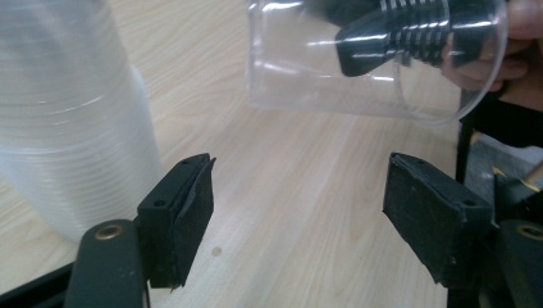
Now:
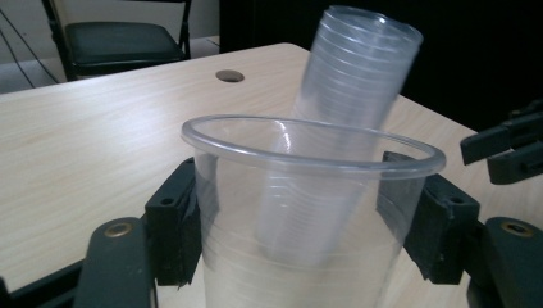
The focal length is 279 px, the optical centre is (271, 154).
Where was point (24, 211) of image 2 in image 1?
out of view
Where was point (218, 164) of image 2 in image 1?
moved
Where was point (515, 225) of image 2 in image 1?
on the gripper
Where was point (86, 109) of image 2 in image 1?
out of view
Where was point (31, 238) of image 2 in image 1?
out of view
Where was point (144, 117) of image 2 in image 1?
out of view
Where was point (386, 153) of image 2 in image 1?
moved
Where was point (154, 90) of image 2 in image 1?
out of view
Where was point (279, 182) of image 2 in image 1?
moved
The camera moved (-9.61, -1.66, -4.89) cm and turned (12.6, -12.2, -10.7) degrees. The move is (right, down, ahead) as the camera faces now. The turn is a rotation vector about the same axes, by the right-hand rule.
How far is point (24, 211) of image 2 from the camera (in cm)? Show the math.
Same point in image 1: out of view, so can't triangulate
Estimated depth ≈ 22.7 cm
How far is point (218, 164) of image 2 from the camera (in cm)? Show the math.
Same point in image 1: it moved, so can't triangulate
Estimated depth ≈ 6.2 cm
